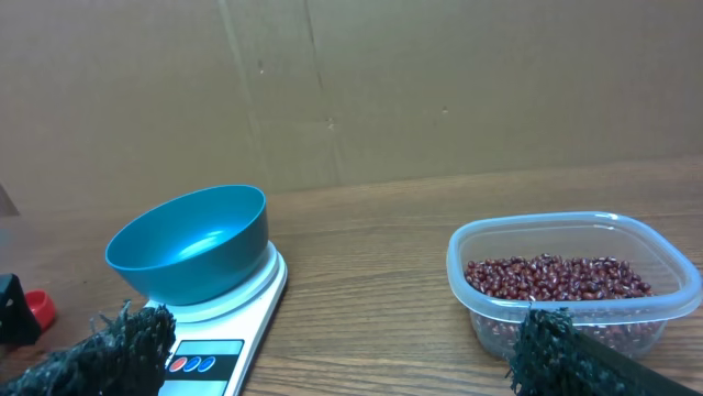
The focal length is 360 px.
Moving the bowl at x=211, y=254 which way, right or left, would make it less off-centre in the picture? right
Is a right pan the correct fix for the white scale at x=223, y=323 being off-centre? no
